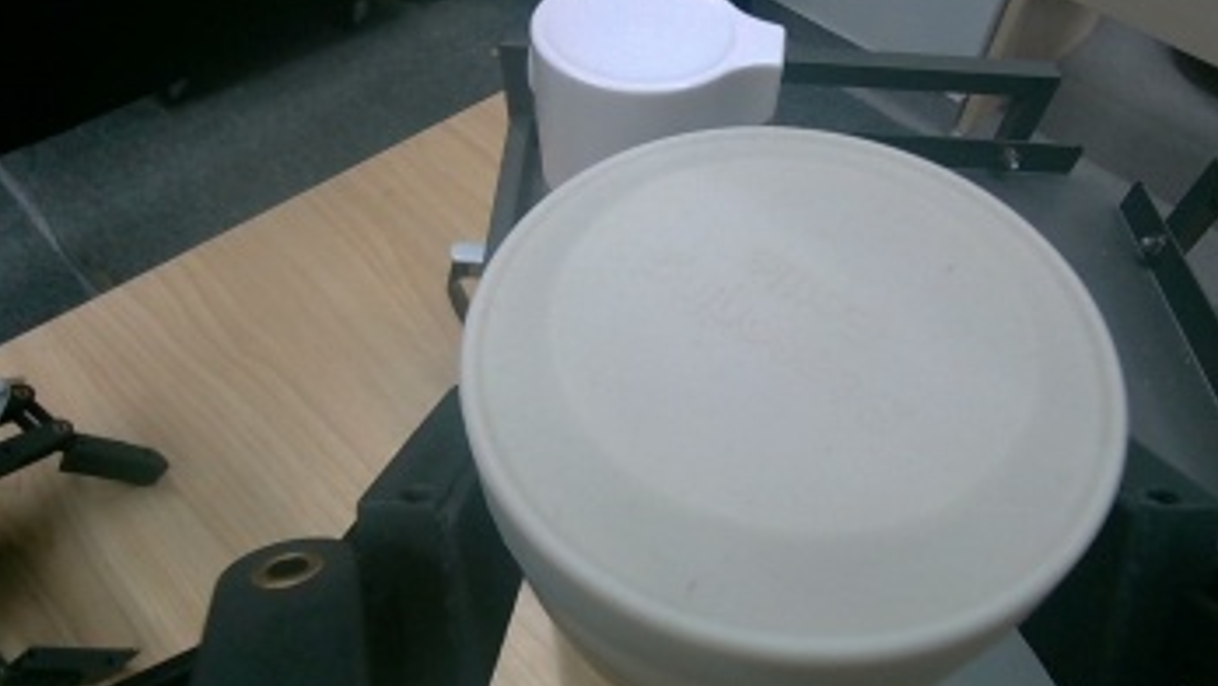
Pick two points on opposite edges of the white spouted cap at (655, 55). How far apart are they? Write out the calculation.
Actual span ≈ 6.4 cm
Edges: (532, 92), (770, 21)
Span in pixels = sqrt((770 - 532)^2 + (92 - 21)^2) = 248 px
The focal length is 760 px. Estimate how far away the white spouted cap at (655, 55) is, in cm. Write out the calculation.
Distance from the camera = focal length * actual span / span in pixels = 760 * 6.4 / 248 = 19.6 cm
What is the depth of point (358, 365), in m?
0.410
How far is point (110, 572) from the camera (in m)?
0.336
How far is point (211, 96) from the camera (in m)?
1.438
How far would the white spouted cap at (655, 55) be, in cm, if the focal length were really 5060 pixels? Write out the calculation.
Distance from the camera = focal length * actual span / span in pixels = 5060 * 6.4 / 248 = 130.6 cm
